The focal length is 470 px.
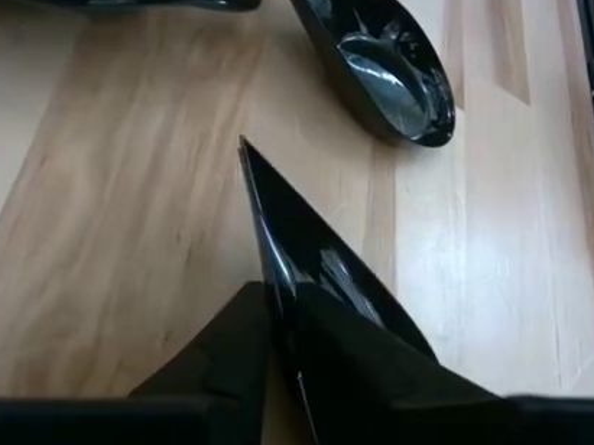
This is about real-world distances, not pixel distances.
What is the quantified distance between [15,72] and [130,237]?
0.042 metres

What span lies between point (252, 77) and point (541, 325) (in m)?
0.122

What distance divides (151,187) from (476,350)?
10.4cm

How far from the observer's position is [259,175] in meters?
0.105

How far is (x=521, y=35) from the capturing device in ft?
0.727

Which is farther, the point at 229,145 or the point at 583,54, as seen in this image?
the point at 583,54

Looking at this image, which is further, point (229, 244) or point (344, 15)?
point (344, 15)

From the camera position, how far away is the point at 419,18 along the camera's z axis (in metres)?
0.180

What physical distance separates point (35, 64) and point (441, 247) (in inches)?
4.71

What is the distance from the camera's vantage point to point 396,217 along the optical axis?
14.0 cm

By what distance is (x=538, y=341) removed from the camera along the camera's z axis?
0.159 m

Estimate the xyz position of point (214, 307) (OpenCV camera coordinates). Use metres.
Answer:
(-0.018, 0.018, 0.100)

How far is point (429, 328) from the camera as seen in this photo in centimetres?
13.4

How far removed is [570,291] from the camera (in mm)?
178

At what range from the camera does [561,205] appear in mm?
194

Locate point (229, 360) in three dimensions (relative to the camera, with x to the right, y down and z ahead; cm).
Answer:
(-1.0, 2.0, 6.7)

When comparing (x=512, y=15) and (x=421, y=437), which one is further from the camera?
(x=512, y=15)

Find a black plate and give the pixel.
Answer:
[297,250]
